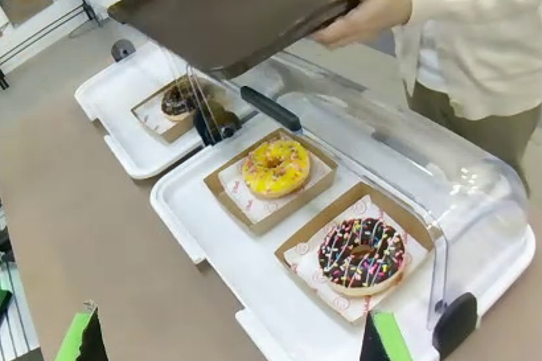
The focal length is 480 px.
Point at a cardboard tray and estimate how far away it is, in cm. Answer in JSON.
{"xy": [212, 180], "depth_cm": 67.2}
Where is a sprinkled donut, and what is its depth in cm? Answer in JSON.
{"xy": [361, 254], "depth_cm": 48.8}
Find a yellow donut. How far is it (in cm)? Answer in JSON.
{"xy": [276, 168], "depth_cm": 63.4}
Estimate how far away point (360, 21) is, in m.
0.439
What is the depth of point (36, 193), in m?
0.878
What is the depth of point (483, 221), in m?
0.342
